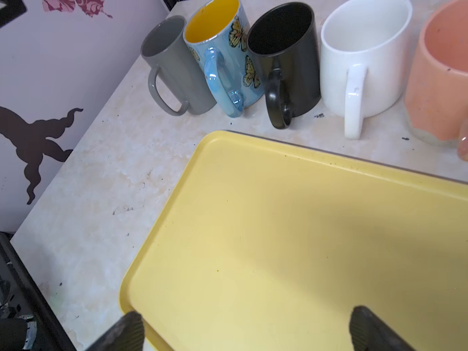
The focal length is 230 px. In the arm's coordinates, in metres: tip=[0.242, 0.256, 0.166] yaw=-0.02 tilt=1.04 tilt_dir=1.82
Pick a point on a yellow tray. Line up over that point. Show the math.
Yellow tray: pixel (292, 234)
Going straight down, the gripper lands at: (307, 323)
Offset right in the picture ~ -0.005 m
Offset up in the picture ~ 0.083 m
Picture right, in the arm's axes = (cos(yaw), sin(yaw)) = (cos(-0.02), sin(-0.02)) = (1.000, -0.020)
Picture up, in the arm's axes = (-sin(yaw), cos(yaw)) = (0.020, 1.000)
Move = offset right * picture right + offset up * picture up = -0.005 * (1.000, -0.020) + 0.083 * (0.020, 1.000) = (-0.003, 0.083) m
Goal = tip + move = (0.242, 0.256) + (-0.003, 0.083) = (0.239, 0.339) m
Distance to move = sqrt((-0.003)**2 + 0.083**2) = 0.083 m
Lined up already (within 0.02 m)? 0.083 >= 0.02, so no
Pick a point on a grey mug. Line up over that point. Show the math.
Grey mug: pixel (166, 55)
Going straight down, the gripper lands at: (307, 323)
Offset right in the picture ~ -0.127 m
Offset up in the picture ~ 0.303 m
Picture right, in the arm's axes = (cos(yaw), sin(yaw)) = (cos(-0.02), sin(-0.02)) = (1.000, -0.020)
Picture up, in the arm's axes = (-sin(yaw), cos(yaw)) = (0.020, 1.000)
Move = offset right * picture right + offset up * picture up = -0.127 * (1.000, -0.020) + 0.303 * (0.020, 1.000) = (-0.121, 0.306) m
Goal = tip + move = (0.242, 0.256) + (-0.121, 0.306) = (0.121, 0.562) m
Distance to move = sqrt((-0.121)**2 + 0.306**2) = 0.329 m
Lined up already (within 0.02 m)? 0.329 >= 0.02, so no
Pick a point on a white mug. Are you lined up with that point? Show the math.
White mug: pixel (364, 32)
Going straight down, the gripper lands at: (307, 323)
Offset right in the picture ~ 0.113 m
Offset up in the picture ~ 0.268 m
Picture right, in the arm's axes = (cos(yaw), sin(yaw)) = (cos(-0.02), sin(-0.02)) = (1.000, -0.020)
Picture up, in the arm's axes = (-sin(yaw), cos(yaw)) = (0.020, 1.000)
Move = offset right * picture right + offset up * picture up = 0.113 * (1.000, -0.020) + 0.268 * (0.020, 1.000) = (0.118, 0.266) m
Goal = tip + move = (0.242, 0.256) + (0.118, 0.266) = (0.360, 0.522) m
Distance to move = sqrt(0.118**2 + 0.266**2) = 0.291 m
Lined up (within 0.02 m)? 0.291 >= 0.02, so no
